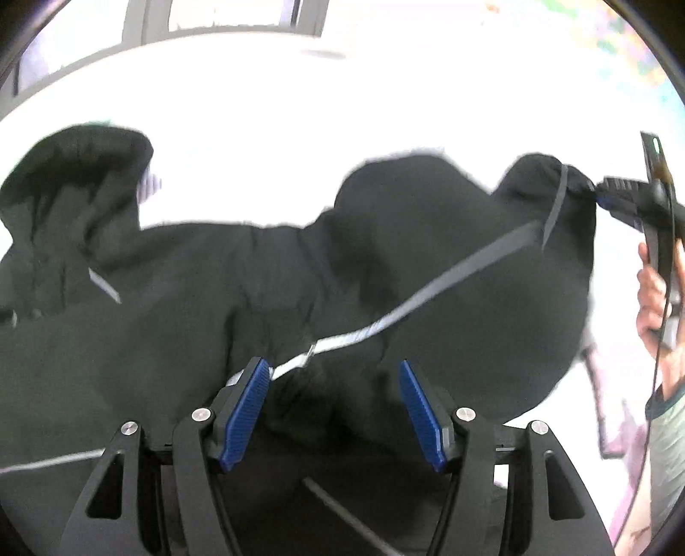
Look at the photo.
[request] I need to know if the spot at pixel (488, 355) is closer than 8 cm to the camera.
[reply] No
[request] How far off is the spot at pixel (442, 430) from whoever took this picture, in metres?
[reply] I'd say 0.065 m.
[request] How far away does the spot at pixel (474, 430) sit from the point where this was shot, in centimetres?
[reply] I'd estimate 6.2 cm.
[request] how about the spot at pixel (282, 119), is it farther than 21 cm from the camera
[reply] Yes
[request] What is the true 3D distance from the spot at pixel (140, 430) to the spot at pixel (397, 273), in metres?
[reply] Around 0.158 m.
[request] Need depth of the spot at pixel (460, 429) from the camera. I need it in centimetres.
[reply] Maybe 6.6 cm.
